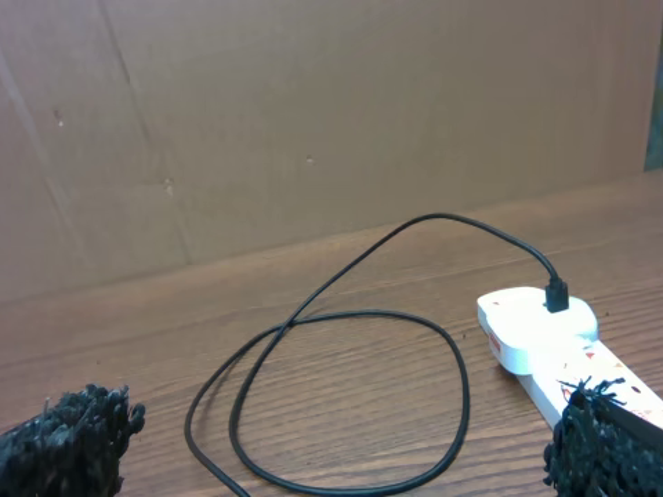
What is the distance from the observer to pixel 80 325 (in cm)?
55.0

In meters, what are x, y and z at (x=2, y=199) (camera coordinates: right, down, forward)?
(-0.431, -0.064, 0.598)

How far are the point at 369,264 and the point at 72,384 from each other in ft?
1.091

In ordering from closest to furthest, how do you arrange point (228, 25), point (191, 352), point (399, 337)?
point (399, 337), point (191, 352), point (228, 25)

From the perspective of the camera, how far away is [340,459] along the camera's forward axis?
0.988 feet

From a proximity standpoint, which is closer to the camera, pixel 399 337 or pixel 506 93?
pixel 399 337

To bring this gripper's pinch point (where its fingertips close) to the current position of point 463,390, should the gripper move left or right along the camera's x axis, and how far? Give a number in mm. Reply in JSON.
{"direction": "right", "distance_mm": 96}

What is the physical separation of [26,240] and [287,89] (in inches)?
16.24

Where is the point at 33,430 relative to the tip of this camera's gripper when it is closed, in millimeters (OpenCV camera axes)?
(-49, -6, -24)

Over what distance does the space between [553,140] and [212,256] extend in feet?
1.647

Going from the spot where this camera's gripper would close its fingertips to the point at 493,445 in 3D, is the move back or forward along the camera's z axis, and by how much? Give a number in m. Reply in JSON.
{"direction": "forward", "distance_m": 0.191}

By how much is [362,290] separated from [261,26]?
0.332m

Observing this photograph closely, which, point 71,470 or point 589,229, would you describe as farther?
point 589,229

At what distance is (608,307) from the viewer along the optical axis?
1.245 ft

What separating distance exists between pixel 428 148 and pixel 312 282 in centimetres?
24.3

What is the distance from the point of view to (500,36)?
0.544 meters

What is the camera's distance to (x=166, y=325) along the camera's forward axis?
0.507 m

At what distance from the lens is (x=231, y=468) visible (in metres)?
0.314

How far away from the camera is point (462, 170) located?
614 millimetres

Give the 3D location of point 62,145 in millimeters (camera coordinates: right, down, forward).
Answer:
(-339, -130, 574)

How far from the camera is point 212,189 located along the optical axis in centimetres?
60.7

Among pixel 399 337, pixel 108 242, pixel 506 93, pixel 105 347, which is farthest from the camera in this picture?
pixel 108 242

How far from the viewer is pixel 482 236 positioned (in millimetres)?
541

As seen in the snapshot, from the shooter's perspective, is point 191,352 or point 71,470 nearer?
point 71,470

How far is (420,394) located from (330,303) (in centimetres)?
16.5

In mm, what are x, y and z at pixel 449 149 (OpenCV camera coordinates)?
(160, -133, 601)

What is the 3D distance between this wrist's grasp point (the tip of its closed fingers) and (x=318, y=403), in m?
0.271
